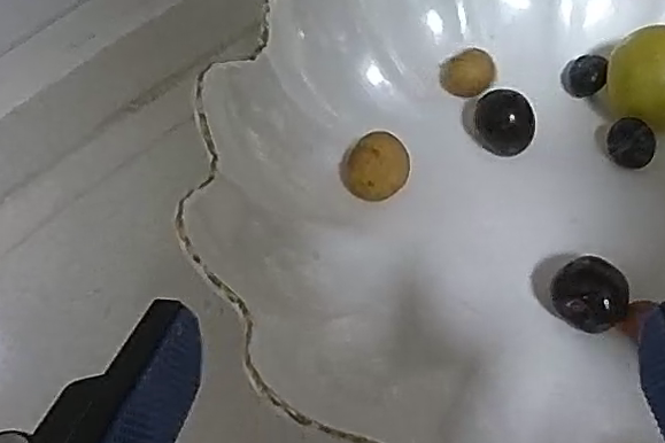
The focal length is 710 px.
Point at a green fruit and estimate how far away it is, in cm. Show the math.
Pixel: (654, 72)
Opposite edges: (654, 25), (654, 130)
Size in the image = 130 - 25 = 105 px
True size ≈ 4.6 cm
Distance = focal length * true size / size in the image = 710 * 4.6 / 105 = 31.1 cm
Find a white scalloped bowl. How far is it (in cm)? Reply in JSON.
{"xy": [404, 331], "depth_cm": 25.3}
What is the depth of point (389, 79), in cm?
31.7
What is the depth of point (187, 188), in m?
0.31
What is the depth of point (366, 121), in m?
0.31
